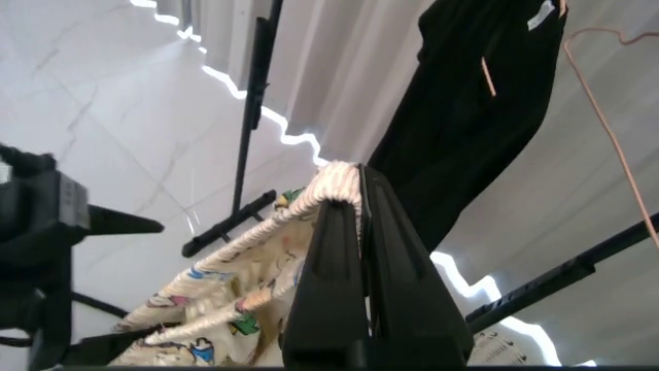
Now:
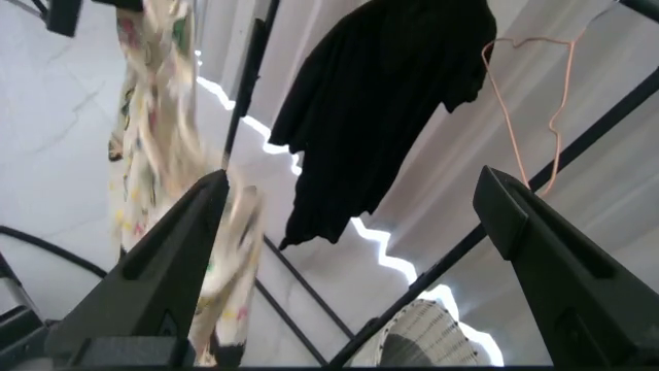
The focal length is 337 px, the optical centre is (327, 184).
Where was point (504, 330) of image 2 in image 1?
[557, 322]
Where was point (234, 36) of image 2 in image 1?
[231, 17]
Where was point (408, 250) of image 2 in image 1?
[446, 243]
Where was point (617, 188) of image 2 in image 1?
out of view
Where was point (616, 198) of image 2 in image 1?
out of view
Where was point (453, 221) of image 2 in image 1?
[498, 212]
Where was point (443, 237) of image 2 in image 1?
[486, 229]
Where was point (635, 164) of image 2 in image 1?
out of view
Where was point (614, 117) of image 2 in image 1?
out of view
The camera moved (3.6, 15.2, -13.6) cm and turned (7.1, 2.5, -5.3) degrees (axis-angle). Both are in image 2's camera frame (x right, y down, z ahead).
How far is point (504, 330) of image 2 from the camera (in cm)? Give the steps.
In image 1: (557, 322)
Lens distortion: small
Without the rotation = (557, 322) rotated by (-7.1, -2.5, 5.3) degrees = (534, 390)
Shift in y = 390 - 330 = 60 px
Pixels from centre = 390 - 184 = 206 px
Depth = (focal length * move down - pixels from centre * move ahead) / shift = (337 * 15.2 - 206 * (-13.6)) / 60 = (5122.4 - (-2801.6)) / 60 = 7924 / 60 = 132.1 cm
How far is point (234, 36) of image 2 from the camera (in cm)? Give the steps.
In image 1: (231, 17)
Lens distortion: small
Without the rotation = (231, 17) rotated by (-7.1, -2.5, 5.3) degrees = (234, 56)
Shift in y = 56 - 36 = 20 px
Pixels from centre = 56 - 184 = -128 px
Depth = (focal length * move down - pixels from centre * move ahead) / shift = (337 * 15.2 - (-128) * (-13.6)) / 20 = (5122.4 - 1740.8) / 20 = 3381.6 / 20 = 169.1 cm
